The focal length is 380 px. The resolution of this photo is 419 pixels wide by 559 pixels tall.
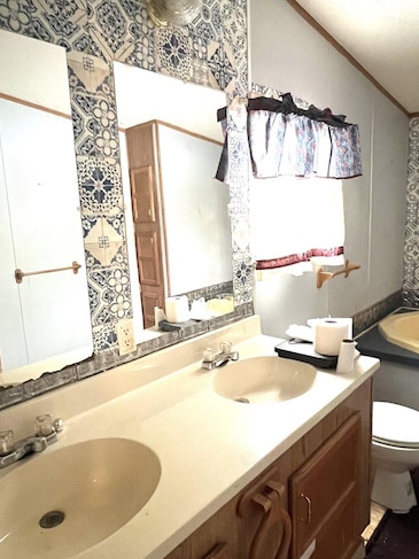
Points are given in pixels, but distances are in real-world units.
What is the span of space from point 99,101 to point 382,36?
1765 millimetres

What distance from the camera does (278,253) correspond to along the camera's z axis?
182 centimetres

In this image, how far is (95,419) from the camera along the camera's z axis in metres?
1.05

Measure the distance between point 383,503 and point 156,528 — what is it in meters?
1.57

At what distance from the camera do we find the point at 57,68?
1.01m

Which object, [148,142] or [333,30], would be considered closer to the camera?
[148,142]

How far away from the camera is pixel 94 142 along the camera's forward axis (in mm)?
1104

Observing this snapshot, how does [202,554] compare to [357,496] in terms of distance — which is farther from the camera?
[357,496]

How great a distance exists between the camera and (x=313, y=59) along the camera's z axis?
6.64 feet

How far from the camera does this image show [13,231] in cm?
94

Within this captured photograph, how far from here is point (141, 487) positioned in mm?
870

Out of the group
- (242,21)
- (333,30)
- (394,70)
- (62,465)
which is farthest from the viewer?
(394,70)

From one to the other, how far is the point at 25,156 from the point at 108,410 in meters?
0.75

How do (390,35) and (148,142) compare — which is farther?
(390,35)

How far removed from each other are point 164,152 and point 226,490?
1080mm

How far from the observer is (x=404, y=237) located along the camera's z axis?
129 inches

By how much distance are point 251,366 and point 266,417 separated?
1.40ft

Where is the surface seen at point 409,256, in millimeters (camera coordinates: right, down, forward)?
(1647, -193, 3301)

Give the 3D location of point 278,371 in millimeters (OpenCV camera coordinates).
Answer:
(257, 357, 1490)

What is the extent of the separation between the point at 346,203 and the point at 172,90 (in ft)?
4.82

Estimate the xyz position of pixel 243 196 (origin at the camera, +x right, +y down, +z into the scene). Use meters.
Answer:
(0.14, -0.37, 1.69)

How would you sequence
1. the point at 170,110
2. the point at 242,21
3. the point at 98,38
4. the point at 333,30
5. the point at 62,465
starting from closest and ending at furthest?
the point at 62,465
the point at 98,38
the point at 170,110
the point at 242,21
the point at 333,30

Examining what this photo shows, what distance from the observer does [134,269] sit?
1.25m
